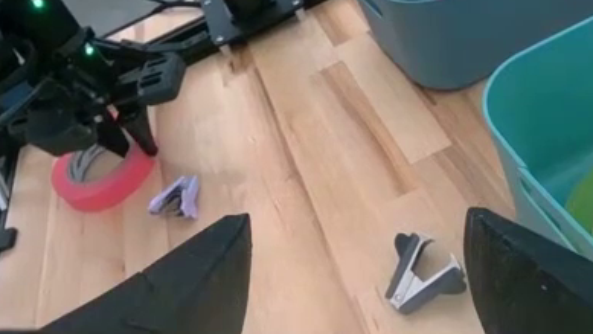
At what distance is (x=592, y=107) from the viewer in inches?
13.63

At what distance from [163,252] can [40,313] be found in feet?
0.424

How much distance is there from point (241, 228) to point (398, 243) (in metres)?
0.276

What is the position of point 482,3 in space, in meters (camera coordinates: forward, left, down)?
(0.379, -0.148, -0.129)

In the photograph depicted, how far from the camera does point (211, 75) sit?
2.044 ft

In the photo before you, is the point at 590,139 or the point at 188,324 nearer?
the point at 188,324

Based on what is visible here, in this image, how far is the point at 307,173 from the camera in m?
0.464

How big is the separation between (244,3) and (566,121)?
416 millimetres

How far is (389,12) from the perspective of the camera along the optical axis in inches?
16.00

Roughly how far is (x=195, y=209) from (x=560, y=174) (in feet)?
1.047

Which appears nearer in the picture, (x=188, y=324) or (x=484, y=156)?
(x=188, y=324)

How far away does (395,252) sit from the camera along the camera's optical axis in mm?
382

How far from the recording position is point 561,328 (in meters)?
0.070

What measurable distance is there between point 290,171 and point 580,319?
1.345 ft

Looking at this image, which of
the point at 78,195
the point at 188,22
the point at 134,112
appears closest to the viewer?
the point at 134,112

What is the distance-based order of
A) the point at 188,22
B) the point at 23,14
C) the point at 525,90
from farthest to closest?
the point at 188,22
the point at 23,14
the point at 525,90

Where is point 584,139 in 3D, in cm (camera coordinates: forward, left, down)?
(36.6, -22.1, -2.1)

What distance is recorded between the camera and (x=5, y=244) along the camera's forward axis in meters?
0.542

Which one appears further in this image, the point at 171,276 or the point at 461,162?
the point at 461,162

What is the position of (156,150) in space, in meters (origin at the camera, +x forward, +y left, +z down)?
(0.548, 0.153, -0.019)

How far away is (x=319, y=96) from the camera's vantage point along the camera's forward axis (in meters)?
0.527

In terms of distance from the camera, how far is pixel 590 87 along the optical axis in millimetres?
334

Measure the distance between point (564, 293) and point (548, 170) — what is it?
33.7cm
